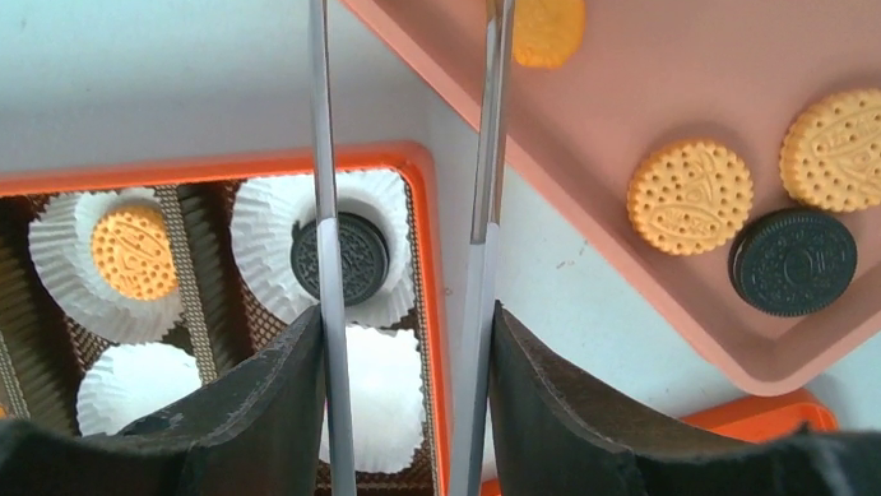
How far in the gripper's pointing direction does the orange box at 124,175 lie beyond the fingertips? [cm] 8.4 cm.
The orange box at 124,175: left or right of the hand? Left.
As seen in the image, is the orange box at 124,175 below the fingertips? No.
